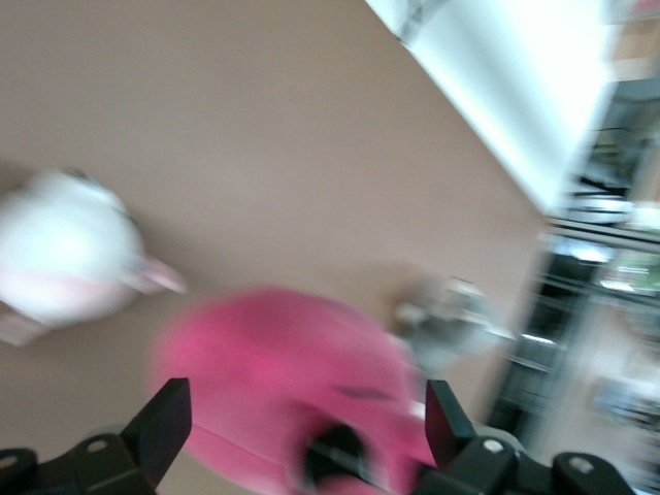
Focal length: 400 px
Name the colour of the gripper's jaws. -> The gripper's jaws are black.
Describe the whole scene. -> A blurry view looks past two black gripper jaws at a tan surface with a large pink plush-like object, a white and pale pink rounded object on the left, and a smaller grey object on the right. A bright white area and a cluttered background fill the right side.
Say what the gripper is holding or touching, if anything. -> The gripper doesn't clearly hold anything; its open jaws are in front of a rounded plush-like object.
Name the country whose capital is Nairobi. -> Kenya
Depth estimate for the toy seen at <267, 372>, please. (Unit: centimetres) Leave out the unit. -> 22.7
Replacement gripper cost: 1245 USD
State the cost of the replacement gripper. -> The replacement gripper costs 1245 USD.
